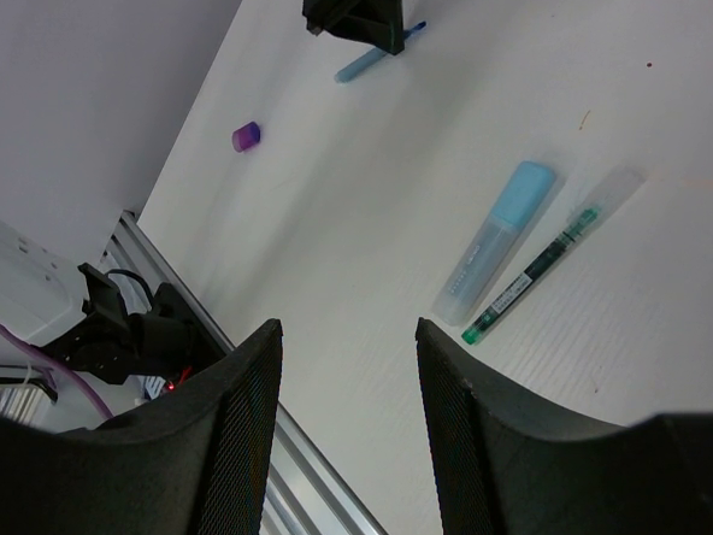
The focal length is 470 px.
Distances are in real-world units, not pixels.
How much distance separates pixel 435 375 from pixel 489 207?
0.764ft

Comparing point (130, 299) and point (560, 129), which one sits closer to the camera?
point (560, 129)

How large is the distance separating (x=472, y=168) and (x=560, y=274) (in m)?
0.102

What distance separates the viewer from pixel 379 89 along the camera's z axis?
41.9cm

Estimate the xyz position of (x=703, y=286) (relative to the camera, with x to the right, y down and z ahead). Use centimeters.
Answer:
(17.7, 0.9, 23.8)

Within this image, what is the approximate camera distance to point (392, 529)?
0.317m

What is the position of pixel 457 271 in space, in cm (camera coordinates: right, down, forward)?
(6.8, 0.3, 31.8)

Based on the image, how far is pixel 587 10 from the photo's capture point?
0.312 m

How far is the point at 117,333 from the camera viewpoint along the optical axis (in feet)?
1.352

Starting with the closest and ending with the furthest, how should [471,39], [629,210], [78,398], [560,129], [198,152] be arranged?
1. [629,210]
2. [560,129]
3. [471,39]
4. [198,152]
5. [78,398]

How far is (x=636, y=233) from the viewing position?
0.864 feet

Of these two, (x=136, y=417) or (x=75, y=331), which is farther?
(x=75, y=331)

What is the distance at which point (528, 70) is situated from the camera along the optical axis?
33.0 centimetres

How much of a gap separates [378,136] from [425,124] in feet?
0.155

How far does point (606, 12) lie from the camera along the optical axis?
0.303 meters

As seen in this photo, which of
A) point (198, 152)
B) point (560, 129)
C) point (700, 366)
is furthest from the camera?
point (198, 152)

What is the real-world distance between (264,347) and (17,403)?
93.5 cm

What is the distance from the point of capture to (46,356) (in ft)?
1.265

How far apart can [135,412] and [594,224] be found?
0.272 metres

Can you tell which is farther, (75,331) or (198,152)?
(198,152)

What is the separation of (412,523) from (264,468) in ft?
0.765

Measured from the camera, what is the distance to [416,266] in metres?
0.352

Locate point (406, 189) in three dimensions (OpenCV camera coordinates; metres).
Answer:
(0.040, -0.062, 0.375)
